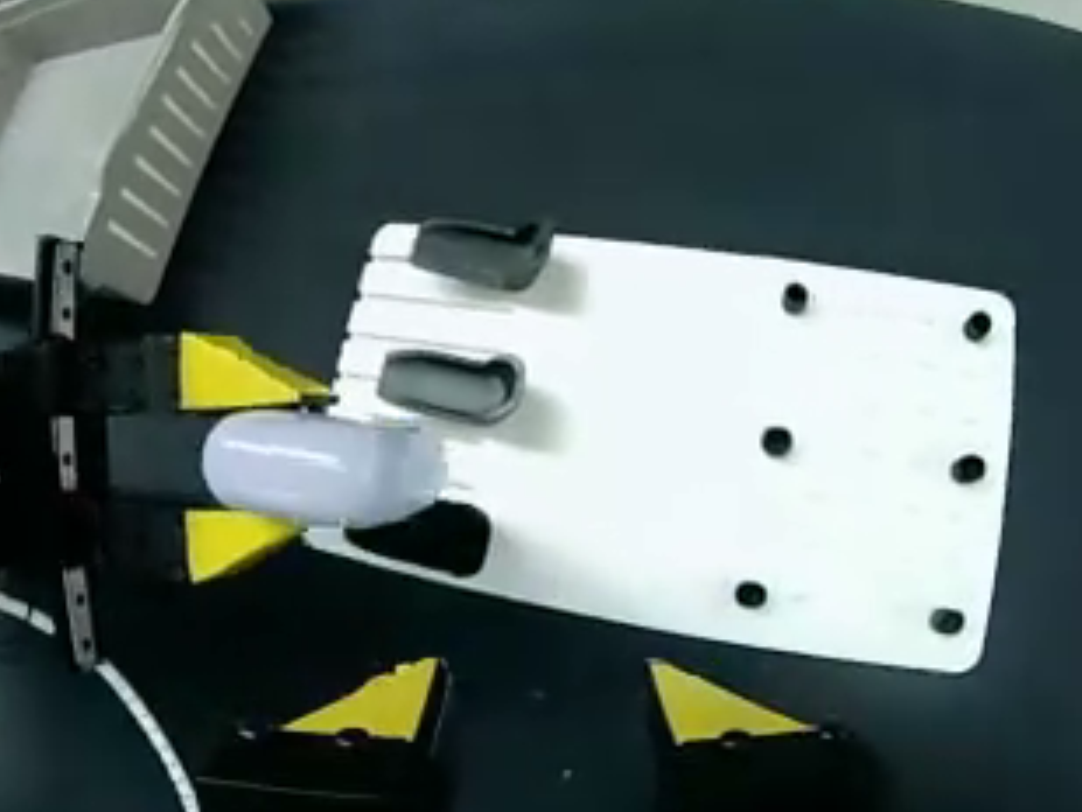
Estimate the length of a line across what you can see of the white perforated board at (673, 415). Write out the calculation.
Real size: about 15.6 cm
Opposite edges: (642, 625), (698, 255)
Apparent size = sqrt((698 - 642)^2 + (625 - 255)^2) = 374 px
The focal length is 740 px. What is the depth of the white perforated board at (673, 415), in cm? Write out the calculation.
Depth = focal length * real size / apparent size = 740 * 15.6 / 374 = 30.9 cm
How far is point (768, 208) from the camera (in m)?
0.316
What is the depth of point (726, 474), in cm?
28.5
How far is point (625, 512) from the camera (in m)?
0.292
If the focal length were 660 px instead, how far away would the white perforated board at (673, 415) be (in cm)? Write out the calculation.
Depth = focal length * real size / apparent size = 660 * 15.6 / 374 = 27.5 cm
